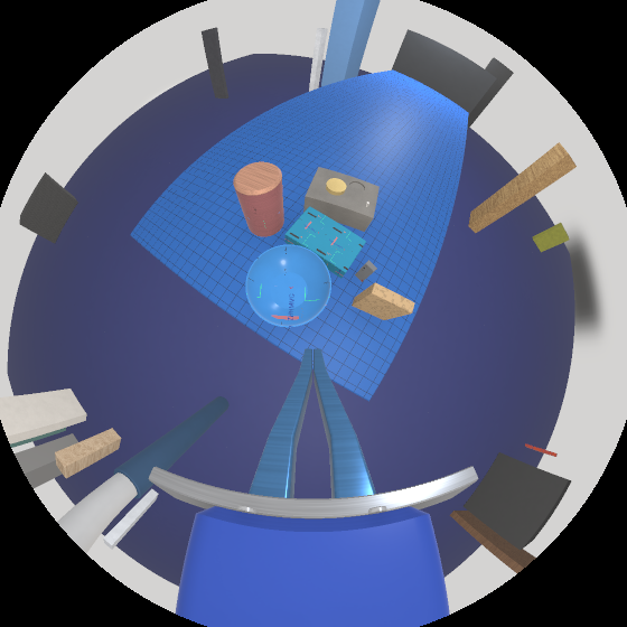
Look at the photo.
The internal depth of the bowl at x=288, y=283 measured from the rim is 3.7 cm.
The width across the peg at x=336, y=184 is 3.4 cm.
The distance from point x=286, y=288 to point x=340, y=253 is 10.3 cm.
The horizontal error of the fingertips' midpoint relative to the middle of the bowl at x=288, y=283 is 9.0 cm.
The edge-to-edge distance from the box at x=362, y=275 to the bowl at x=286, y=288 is 5.3 cm.
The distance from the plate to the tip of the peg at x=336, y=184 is 0.9 cm.
